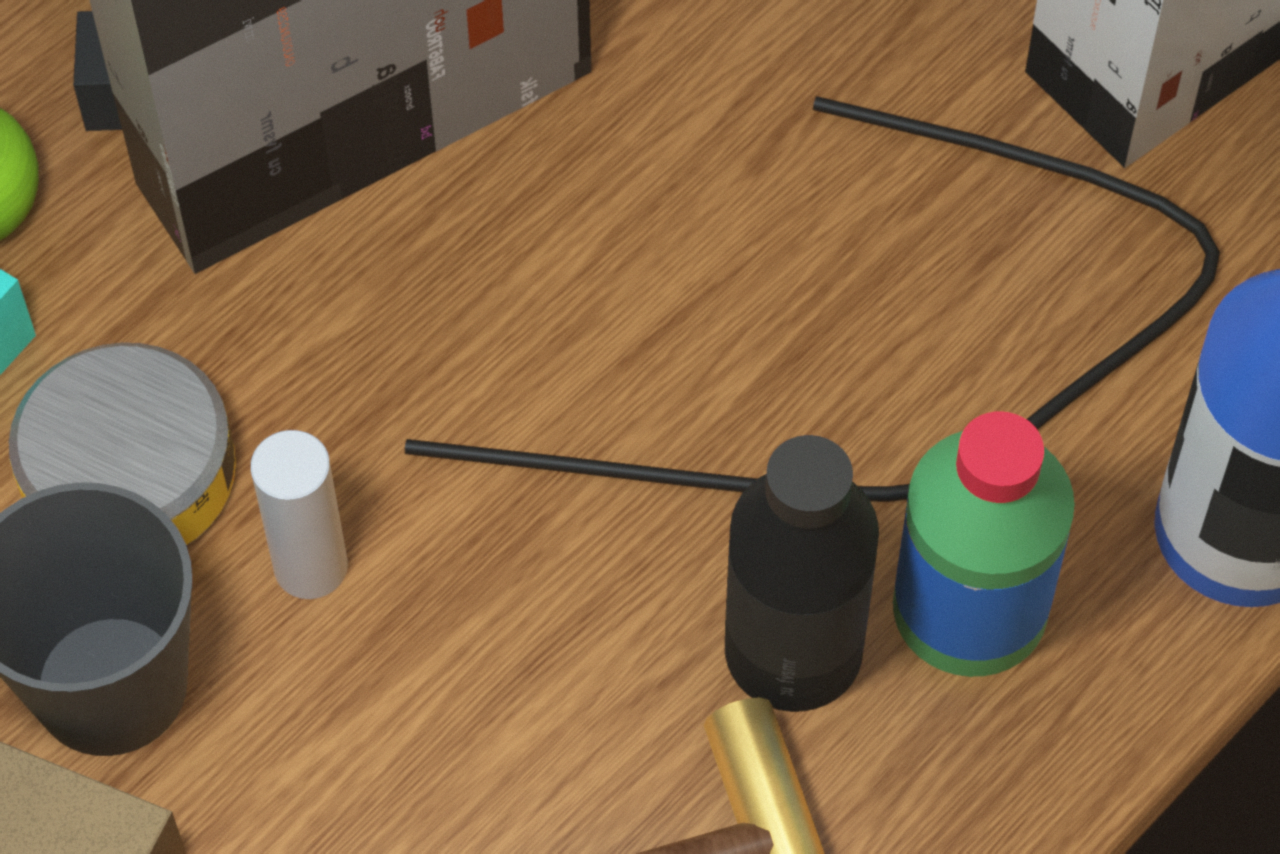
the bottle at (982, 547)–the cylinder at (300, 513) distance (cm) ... 25
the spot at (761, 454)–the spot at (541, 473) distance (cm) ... 9
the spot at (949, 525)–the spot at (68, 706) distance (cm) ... 32
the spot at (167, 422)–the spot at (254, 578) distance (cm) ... 7
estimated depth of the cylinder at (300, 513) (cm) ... 120
